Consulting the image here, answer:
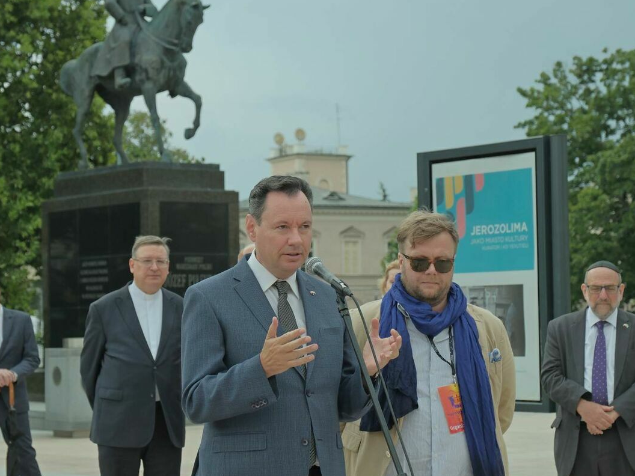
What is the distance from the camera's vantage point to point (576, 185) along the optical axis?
5331 centimetres

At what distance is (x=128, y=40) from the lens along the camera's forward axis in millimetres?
21404

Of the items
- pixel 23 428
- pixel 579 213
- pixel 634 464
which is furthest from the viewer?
pixel 579 213

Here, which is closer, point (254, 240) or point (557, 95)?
point (254, 240)

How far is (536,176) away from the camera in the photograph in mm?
8538

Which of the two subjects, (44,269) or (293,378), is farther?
(44,269)

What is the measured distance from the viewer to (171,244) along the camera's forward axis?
2050 cm

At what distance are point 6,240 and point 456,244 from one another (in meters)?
33.0

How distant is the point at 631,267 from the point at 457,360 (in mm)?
48681

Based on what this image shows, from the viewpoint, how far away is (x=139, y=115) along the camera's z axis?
2551 inches

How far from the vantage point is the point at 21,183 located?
117 ft

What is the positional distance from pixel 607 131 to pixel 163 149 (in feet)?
116

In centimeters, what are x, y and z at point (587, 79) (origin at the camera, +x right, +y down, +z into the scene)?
(1171, -686, 5343)

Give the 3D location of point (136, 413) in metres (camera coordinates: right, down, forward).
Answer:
(-1.18, 1.14, 8.04)

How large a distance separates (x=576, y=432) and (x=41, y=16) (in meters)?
31.6

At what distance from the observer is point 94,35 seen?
3822 cm

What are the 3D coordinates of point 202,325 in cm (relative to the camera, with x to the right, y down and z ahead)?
(-40, 31, 434)

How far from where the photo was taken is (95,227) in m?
21.4

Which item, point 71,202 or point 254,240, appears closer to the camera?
point 254,240

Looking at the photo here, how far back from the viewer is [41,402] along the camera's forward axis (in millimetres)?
22266

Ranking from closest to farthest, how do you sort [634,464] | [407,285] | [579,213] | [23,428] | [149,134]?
[407,285]
[634,464]
[23,428]
[579,213]
[149,134]

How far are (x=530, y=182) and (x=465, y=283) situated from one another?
0.94 meters

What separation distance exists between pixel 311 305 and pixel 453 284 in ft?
3.36
